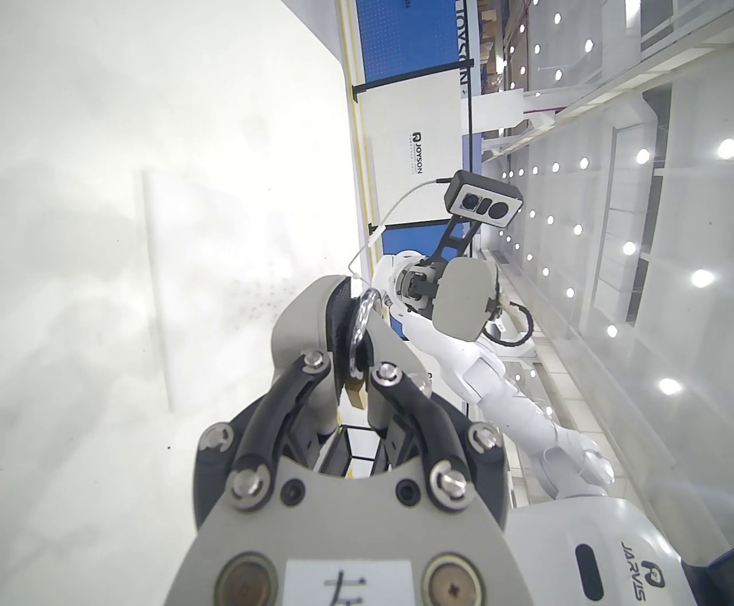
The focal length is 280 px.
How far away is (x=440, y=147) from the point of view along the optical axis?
280.1 cm

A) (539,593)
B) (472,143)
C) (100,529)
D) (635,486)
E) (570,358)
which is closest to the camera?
(100,529)

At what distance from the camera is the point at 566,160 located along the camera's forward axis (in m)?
6.62

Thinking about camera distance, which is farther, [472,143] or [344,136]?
[472,143]

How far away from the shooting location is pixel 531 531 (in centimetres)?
38.9

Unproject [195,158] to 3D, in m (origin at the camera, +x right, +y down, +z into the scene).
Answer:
(-0.150, -0.135, 0.247)

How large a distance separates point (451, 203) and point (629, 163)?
799.2 centimetres

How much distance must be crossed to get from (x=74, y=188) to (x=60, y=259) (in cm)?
4.6

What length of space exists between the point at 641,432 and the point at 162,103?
7.78 m

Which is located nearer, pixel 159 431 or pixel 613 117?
pixel 159 431

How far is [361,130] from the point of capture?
294.5cm

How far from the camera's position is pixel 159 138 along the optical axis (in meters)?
0.21

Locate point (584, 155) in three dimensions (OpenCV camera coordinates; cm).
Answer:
(535.6, -350.7, 610.2)

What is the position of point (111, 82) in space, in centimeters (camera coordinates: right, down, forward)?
(-17.2, -15.5, 17.3)

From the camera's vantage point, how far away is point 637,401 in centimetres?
515.1

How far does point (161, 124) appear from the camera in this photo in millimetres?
213

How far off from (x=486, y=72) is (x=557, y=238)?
4.86 metres

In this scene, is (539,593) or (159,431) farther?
(539,593)

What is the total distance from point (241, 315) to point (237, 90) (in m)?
0.25

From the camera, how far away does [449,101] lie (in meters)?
2.60

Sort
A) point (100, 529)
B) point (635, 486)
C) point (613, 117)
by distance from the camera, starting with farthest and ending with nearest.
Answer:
point (613, 117) > point (635, 486) > point (100, 529)

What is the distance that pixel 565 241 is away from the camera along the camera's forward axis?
22.118ft

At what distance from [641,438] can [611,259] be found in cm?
373.7
